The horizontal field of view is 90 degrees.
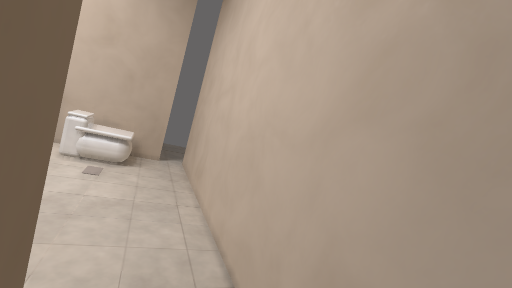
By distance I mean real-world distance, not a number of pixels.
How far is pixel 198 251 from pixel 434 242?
1181 millimetres

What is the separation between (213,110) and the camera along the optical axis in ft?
7.504

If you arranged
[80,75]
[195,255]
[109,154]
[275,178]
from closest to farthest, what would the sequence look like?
1. [275,178]
2. [195,255]
3. [109,154]
4. [80,75]

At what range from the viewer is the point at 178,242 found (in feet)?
4.639

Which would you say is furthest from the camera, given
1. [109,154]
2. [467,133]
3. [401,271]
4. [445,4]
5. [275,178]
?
[109,154]

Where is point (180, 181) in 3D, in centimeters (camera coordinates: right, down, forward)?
(-74.4, 36.9, 251.2)

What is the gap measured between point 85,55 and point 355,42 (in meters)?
2.834

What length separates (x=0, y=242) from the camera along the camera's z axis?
0.143 metres

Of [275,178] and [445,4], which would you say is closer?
[445,4]

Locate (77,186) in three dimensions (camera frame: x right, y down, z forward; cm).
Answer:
(-124.1, 29.5, 177.2)

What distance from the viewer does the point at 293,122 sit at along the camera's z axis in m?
1.008

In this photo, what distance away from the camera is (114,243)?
4.102ft

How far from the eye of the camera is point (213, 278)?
119.0 cm

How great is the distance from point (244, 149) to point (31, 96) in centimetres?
128.0

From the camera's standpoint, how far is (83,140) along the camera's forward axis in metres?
2.333

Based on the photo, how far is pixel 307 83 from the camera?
97.7cm

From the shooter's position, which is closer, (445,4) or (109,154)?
(445,4)

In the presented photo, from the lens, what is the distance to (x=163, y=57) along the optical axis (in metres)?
2.902

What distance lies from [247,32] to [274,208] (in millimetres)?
1361

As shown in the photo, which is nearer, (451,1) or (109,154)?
(451,1)

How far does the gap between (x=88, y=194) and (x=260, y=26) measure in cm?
157.4

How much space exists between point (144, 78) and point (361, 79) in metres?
2.705

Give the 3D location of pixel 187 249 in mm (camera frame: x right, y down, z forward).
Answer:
(-368, 567, 1370)
